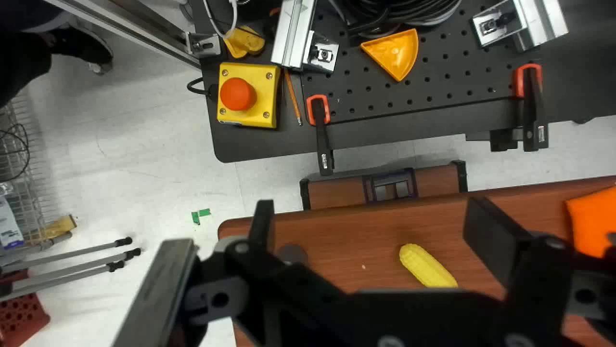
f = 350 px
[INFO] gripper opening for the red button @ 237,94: 4 cm
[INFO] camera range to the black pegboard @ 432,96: 47 cm
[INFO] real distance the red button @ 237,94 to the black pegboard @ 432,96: 25 cm
